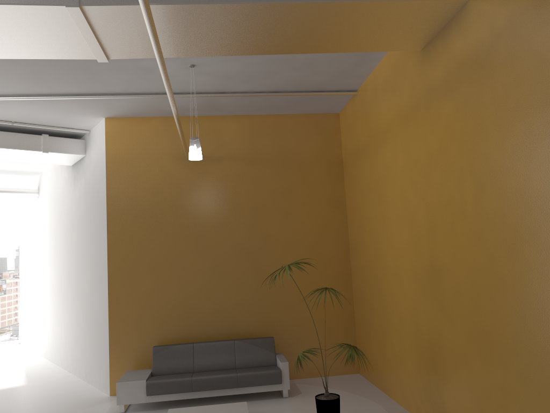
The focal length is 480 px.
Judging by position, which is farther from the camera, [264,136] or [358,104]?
[264,136]

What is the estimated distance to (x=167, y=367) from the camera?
23.5ft

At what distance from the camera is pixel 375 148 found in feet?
21.9

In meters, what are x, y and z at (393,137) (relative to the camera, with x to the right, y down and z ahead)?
(1.49, -0.86, 6.01)

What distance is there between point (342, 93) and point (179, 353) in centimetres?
472

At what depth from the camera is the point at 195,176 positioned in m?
8.05

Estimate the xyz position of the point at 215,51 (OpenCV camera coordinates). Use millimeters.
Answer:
(-594, -1532, 4726)

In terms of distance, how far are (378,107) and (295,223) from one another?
2581 millimetres

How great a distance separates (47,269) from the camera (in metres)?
11.2

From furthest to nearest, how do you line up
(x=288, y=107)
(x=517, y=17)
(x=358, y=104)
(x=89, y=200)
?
(x=89, y=200) → (x=288, y=107) → (x=358, y=104) → (x=517, y=17)

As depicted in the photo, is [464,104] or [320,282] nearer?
[464,104]

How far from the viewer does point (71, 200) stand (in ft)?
31.6

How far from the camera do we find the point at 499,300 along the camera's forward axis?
389 centimetres

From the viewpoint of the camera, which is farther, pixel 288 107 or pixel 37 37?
pixel 288 107

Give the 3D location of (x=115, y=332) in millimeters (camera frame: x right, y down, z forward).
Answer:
(-2542, 2011, 7604)

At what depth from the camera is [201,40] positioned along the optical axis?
4.46 m

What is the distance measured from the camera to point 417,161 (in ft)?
17.5

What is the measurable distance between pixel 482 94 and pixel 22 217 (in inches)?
540

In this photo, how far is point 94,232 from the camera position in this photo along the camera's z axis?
8.33m

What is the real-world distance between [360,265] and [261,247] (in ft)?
5.46

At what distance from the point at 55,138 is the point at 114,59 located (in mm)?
3448

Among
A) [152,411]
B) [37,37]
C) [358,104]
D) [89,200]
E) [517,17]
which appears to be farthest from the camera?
[89,200]

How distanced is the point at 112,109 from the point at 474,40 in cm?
559
